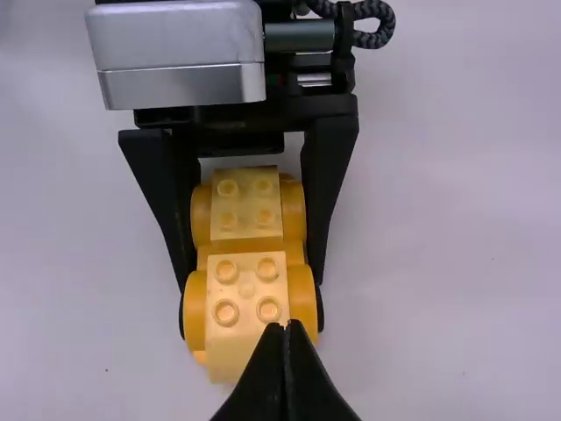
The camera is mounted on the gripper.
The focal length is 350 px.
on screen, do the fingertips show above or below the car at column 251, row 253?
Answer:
Below.
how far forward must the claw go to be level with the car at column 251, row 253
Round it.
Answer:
About 5 centimetres.
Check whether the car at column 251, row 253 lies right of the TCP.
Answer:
No.
